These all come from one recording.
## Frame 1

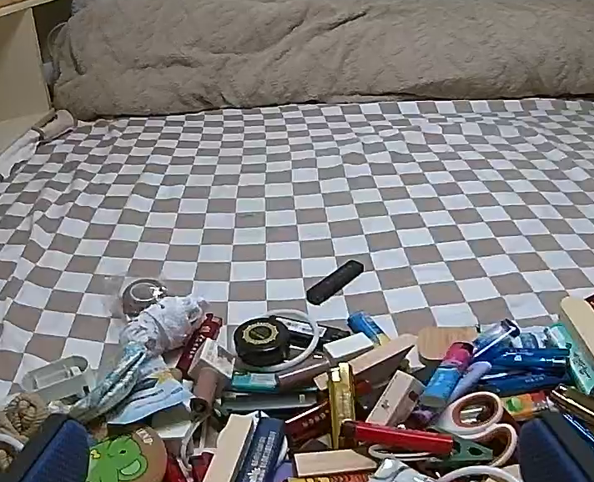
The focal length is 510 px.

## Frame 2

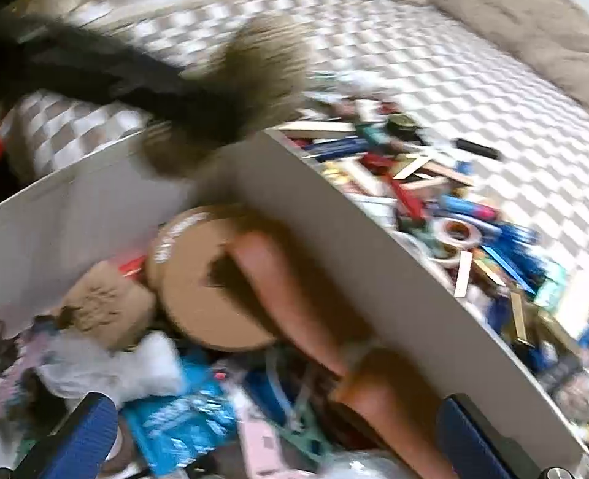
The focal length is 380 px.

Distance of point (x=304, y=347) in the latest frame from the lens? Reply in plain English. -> 213 mm.
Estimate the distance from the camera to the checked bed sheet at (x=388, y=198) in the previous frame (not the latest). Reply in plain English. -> Depth: 689 mm.
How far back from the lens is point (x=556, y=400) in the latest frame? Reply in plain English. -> About 228 mm.
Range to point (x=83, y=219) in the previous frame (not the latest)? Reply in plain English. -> 665 mm from the camera.
